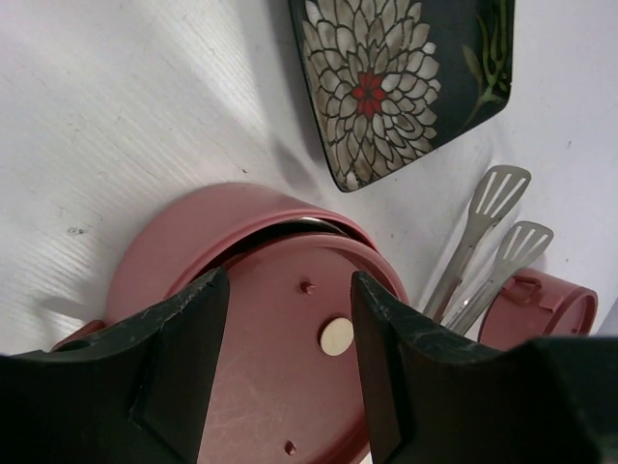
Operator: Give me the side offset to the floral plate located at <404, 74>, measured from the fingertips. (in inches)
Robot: right by 2.9 in
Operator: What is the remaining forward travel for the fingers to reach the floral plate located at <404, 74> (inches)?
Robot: around 6.5 in
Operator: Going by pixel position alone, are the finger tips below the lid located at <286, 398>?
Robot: no
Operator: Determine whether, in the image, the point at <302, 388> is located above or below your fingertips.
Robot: below
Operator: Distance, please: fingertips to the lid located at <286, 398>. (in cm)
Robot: around 7.8 cm
